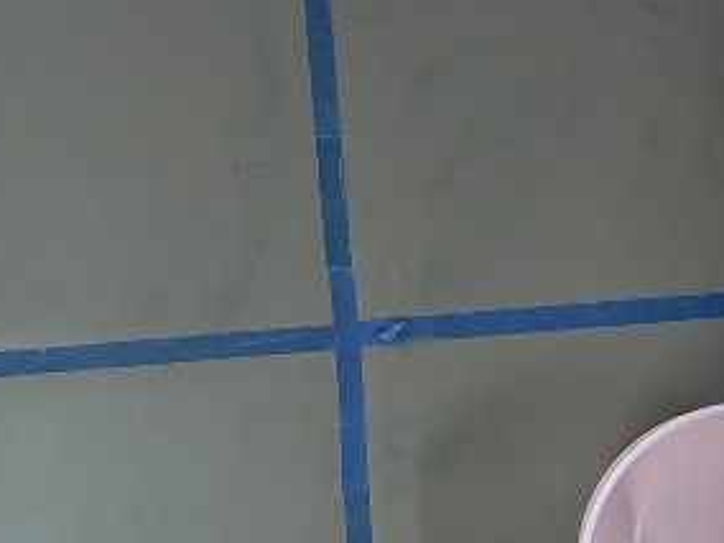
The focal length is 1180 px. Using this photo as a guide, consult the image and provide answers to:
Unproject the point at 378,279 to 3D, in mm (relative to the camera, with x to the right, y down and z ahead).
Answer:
(6, 3, 458)

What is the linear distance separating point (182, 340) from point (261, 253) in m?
0.045

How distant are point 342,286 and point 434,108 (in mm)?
76

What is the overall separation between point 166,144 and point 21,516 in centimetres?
15.5

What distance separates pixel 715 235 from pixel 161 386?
221 millimetres

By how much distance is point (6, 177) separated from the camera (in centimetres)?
45.2

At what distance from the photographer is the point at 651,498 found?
18.04 inches

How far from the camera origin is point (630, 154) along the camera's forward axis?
0.462 meters

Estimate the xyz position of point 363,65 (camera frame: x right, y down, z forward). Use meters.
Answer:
(0.000, -0.077, 0.457)

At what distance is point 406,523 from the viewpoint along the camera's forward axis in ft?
1.506

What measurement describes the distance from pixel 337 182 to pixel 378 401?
86 millimetres

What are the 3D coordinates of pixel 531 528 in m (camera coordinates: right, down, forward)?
(0.067, 0.102, 0.462)

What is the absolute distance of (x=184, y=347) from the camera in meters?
0.454

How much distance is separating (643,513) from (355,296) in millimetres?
141

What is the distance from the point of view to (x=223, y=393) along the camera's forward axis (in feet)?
1.493

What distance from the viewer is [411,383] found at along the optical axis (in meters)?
0.459

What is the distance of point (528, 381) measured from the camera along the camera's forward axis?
1.513 feet

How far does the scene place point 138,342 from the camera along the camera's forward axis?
454mm
